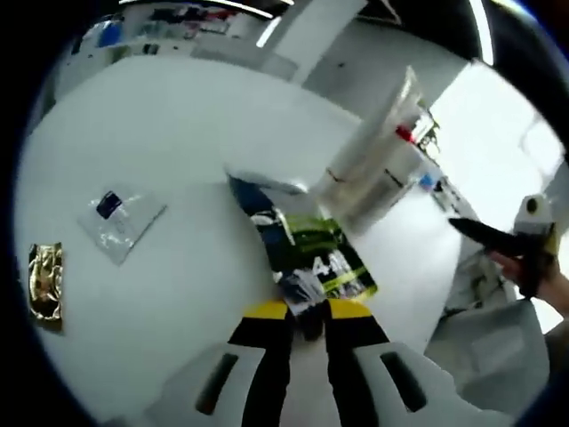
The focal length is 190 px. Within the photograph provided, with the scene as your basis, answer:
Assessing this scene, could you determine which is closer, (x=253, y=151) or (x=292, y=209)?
(x=292, y=209)

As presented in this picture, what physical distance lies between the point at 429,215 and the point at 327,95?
112.14 inches

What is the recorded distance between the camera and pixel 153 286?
0.08m

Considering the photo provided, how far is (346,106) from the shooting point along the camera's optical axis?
7.898ft

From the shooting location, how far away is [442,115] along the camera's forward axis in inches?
60.07

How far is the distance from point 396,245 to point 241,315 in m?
0.24

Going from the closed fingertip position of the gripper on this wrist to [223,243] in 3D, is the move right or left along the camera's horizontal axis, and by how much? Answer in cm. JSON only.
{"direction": "left", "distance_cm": 5.6}

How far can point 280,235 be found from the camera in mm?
142

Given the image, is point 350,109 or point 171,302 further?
point 350,109

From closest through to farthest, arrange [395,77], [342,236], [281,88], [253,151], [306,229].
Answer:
1. [306,229]
2. [342,236]
3. [253,151]
4. [281,88]
5. [395,77]

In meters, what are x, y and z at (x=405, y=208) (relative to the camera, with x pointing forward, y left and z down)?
(0.400, -0.244, -0.024)

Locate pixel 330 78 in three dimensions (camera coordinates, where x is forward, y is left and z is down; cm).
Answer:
(243.0, -44.7, -227.5)

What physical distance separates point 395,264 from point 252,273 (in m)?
0.19

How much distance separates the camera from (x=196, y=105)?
9.35 inches

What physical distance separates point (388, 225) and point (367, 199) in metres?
0.12

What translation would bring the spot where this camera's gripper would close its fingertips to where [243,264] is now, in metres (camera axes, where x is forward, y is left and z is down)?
(0.003, 0.040, -0.018)

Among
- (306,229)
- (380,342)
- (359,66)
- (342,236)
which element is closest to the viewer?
(380,342)

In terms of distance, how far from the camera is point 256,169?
206 mm

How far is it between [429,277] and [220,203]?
0.33m

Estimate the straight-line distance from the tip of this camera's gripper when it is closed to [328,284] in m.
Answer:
0.03

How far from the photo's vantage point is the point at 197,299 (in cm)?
9.6

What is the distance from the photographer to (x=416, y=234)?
33.6cm

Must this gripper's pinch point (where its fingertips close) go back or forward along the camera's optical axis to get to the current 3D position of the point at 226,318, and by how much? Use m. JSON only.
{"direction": "back", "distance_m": 0.026}

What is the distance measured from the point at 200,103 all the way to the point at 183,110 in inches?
1.97

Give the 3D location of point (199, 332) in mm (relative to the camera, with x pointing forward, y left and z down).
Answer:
(84, 60, 66)

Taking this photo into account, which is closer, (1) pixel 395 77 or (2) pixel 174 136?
(2) pixel 174 136

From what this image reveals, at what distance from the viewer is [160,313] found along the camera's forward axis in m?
0.08
